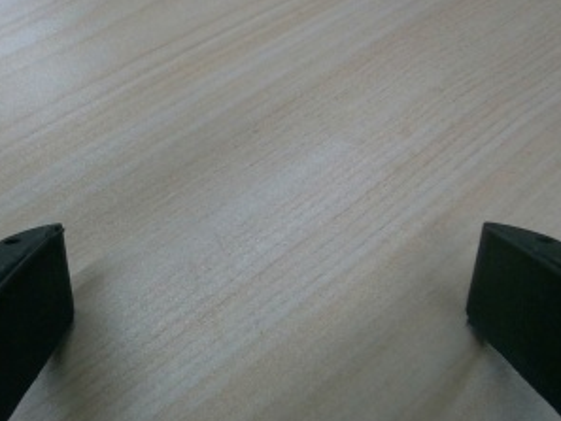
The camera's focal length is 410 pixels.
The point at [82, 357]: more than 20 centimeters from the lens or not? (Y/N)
N
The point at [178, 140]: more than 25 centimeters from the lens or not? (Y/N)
N
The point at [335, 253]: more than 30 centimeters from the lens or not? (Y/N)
N
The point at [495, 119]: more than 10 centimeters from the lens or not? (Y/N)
Y
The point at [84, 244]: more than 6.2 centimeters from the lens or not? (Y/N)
Y
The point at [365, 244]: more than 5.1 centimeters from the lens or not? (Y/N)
Y
